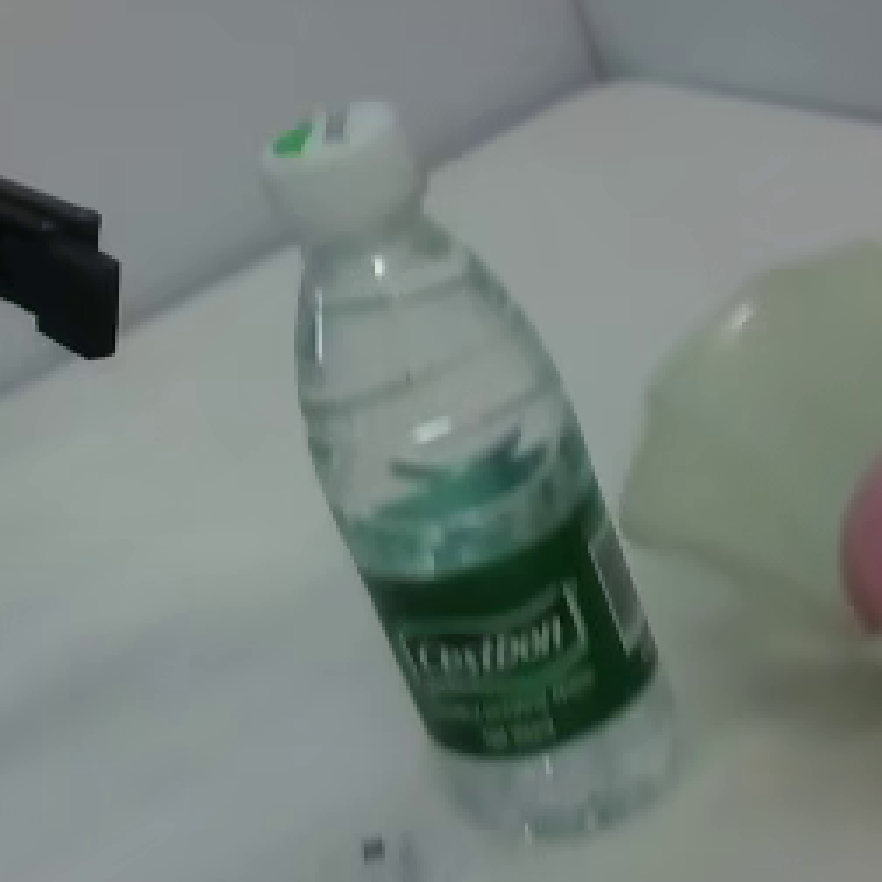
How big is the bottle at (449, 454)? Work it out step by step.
Actual span ≈ 17.6 cm
Edge pixels: (312, 124), (604, 825)
Span in pixels = √((604 - 312)² + (825 - 124)²) = 759 px
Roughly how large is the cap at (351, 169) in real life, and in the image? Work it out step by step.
Actual span ≈ 3.0 cm
Edge pixels: (276, 208), (407, 142)
Span in pixels = √((407 - 276)² + (208 - 142)²) = 147 px
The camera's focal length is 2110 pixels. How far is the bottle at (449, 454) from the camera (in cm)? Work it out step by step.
Distance from the camera = focal length · actual span / span in pixels = 2110 · 17.6 / 759 = 48.9 cm
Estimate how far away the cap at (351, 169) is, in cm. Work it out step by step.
Distance from the camera = focal length · actual span / span in pixels = 2110 · 3.0 / 147 = 43.1 cm
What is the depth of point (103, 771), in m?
0.606
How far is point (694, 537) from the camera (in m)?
0.507
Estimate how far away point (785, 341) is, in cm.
57.8
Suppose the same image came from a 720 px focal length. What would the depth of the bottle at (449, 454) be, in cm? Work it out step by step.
Distance from the camera = focal length · actual span / span in pixels = 720 · 17.6 / 759 = 16.7 cm
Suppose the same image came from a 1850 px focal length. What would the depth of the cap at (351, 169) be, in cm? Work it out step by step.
Distance from the camera = focal length · actual span / span in pixels = 1850 · 3.0 / 147 = 37.8 cm
